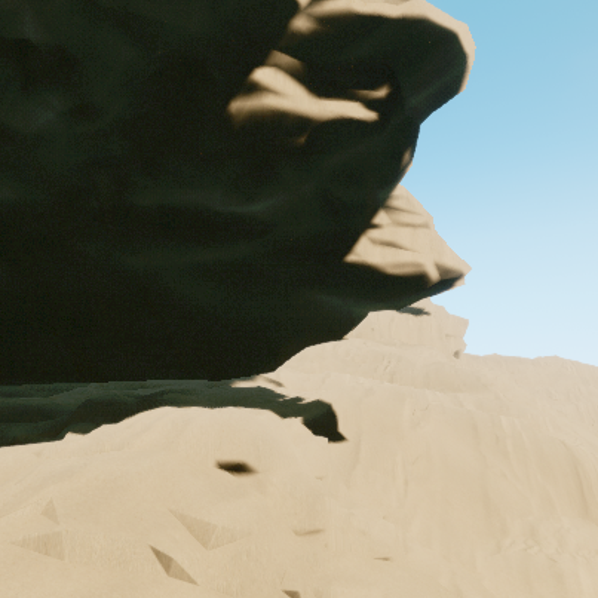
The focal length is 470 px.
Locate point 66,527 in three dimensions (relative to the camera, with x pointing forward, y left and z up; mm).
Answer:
(4627, 2139, -2056)

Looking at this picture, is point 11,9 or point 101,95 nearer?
point 11,9

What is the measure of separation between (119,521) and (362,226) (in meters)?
7.20

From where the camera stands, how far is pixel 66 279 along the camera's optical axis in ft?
34.1

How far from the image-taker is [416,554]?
28.2ft

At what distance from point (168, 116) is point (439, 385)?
89.5 ft

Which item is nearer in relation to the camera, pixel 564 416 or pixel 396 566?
pixel 396 566

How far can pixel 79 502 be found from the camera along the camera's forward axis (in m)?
5.09

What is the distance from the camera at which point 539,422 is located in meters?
24.5

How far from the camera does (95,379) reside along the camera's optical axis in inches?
456

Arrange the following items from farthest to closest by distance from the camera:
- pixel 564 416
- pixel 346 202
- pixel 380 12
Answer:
pixel 564 416
pixel 346 202
pixel 380 12

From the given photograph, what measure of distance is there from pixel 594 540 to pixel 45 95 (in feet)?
46.9

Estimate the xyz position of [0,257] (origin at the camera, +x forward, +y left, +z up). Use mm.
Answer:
(9903, 6252, 928)

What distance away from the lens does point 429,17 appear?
802 centimetres

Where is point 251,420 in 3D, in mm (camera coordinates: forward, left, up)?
(7793, 752, -1867)

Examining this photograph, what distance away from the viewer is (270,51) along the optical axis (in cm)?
781

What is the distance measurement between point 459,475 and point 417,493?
5.42ft

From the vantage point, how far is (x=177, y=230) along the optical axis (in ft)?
31.0

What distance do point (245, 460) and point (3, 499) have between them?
119 inches

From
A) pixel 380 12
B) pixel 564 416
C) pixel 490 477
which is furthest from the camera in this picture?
pixel 564 416

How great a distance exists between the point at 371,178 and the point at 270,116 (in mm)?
2576

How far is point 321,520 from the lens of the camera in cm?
697

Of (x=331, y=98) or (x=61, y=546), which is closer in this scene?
(x=61, y=546)
